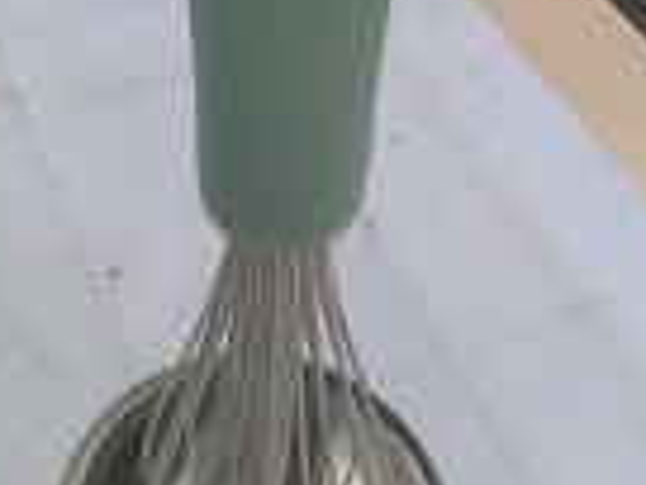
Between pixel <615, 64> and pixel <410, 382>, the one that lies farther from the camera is pixel <615, 64>.
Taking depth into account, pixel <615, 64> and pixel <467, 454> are 24 centimeters apart.
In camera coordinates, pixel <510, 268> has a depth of 46 centimeters.
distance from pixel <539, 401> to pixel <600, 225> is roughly 10 centimeters
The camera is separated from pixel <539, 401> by 43 centimeters.
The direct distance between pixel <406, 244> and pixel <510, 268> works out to 5 centimeters.
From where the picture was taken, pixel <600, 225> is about 48 centimeters away.
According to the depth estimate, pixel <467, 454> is 41 centimeters from the camera.
